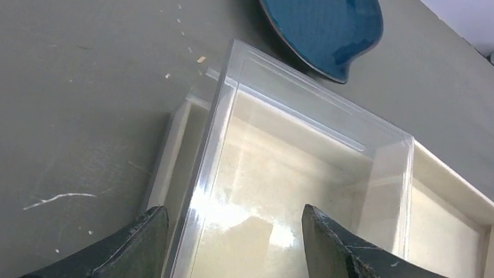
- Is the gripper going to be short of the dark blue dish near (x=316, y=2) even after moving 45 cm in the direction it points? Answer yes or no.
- no
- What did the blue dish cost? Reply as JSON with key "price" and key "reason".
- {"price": null, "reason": "The photo can't show what the dish cost."}
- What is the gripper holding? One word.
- Nothing
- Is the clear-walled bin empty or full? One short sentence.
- The bin looks empty.
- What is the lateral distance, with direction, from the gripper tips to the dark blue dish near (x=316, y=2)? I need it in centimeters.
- right: 8.4 cm
